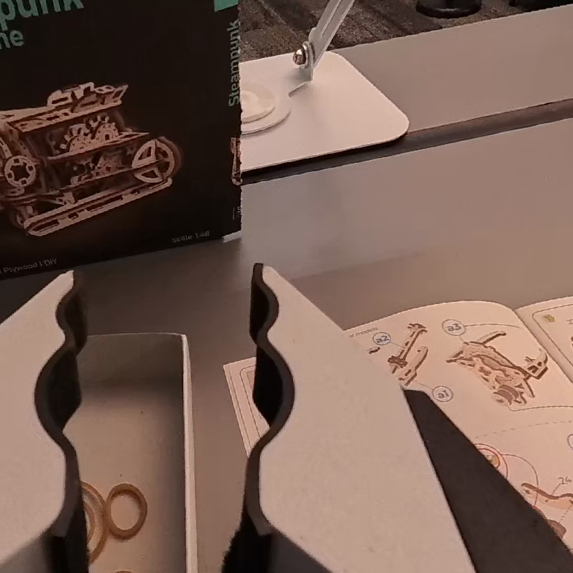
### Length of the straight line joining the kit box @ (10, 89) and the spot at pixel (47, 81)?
1.8 cm

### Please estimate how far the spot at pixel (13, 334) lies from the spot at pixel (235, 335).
19.6 cm

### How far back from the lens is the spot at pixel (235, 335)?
29.3 cm

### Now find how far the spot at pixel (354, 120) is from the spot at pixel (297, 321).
36.0 cm

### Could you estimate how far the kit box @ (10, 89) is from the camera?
24.3 cm

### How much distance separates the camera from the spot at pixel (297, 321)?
11.2 cm

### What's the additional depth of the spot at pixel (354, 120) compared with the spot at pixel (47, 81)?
20.0 cm

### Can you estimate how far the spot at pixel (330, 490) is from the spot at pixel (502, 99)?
45.8 cm

